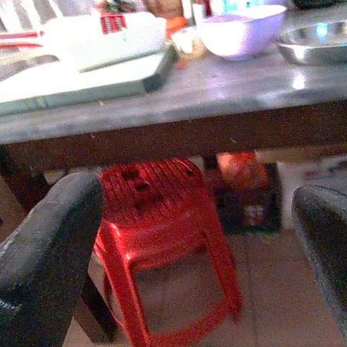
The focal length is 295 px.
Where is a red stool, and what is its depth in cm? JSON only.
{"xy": [163, 209], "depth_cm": 63.0}
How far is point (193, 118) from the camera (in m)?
0.35
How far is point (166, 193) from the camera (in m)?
0.67
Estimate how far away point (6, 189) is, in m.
0.51
